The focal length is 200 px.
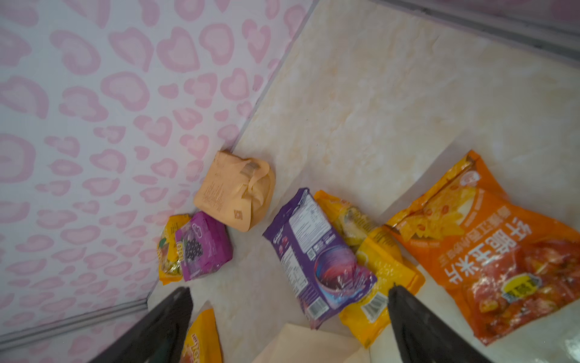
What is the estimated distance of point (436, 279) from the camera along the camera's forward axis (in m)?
0.24

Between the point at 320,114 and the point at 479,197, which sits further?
the point at 320,114

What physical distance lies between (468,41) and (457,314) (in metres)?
0.33

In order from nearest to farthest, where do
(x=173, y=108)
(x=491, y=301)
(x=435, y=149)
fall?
(x=491, y=301) → (x=435, y=149) → (x=173, y=108)

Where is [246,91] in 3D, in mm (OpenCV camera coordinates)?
(-106, -214, 512)

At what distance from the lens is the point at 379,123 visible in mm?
323

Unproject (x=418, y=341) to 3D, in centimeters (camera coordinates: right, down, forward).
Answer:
(4.7, 5.3, 7.2)

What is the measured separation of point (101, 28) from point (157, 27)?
3.15 inches

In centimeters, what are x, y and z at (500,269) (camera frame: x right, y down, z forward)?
(20.5, 7.8, 19.5)

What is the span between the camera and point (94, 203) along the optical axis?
19.11 inches

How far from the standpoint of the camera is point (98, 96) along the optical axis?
0.37 metres

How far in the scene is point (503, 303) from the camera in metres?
0.20

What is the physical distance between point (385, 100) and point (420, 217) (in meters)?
0.17

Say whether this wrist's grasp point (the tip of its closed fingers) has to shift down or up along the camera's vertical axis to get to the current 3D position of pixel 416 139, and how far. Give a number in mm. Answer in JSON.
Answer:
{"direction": "up", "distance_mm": 108}

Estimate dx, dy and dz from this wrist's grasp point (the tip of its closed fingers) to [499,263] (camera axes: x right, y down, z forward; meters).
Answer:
(0.206, 0.023, 0.101)

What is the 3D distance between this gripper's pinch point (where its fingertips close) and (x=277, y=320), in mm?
370

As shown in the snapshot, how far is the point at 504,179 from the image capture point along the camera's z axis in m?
0.23

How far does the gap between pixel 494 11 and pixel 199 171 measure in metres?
0.66

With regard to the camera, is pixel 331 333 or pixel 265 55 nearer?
pixel 331 333

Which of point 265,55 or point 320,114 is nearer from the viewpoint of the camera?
point 320,114

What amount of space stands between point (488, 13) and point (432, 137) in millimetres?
200

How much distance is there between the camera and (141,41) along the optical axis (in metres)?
0.35

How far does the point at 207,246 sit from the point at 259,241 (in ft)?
0.42

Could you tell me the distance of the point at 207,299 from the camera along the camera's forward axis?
1.811ft

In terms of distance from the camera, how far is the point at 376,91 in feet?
1.09

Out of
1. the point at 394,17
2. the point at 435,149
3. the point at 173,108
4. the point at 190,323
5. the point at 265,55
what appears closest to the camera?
the point at 435,149

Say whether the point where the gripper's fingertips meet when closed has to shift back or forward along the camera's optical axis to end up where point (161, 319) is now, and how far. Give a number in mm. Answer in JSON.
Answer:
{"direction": "back", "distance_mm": 19}
